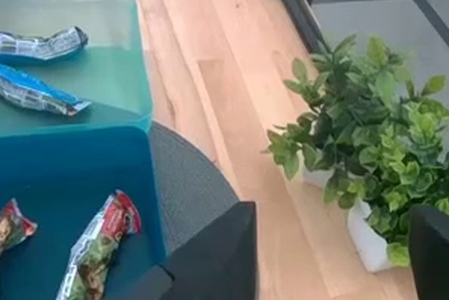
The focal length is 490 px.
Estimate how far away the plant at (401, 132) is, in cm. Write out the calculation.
True size ≈ 15.0 cm
Edges: (342, 207), (445, 78)
Size in pixels = √((445 − 342)² + (207 − 78)²) = 165 px
Distance from the camera = focal length × true size ÷ size in pixels = 490 × 15.0 ÷ 165 = 44.5 cm
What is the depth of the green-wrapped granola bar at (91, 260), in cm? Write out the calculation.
True size ≈ 3.4 cm
Edges: (71, 249), (108, 270)
Size in pixels = √((108 − 71)² + (270 − 249)²) = 43 px
Distance from the camera = focal length × true size ÷ size in pixels = 490 × 3.4 ÷ 43 = 38.7 cm
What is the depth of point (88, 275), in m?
0.387
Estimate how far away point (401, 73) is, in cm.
39.5
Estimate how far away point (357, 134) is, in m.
0.412
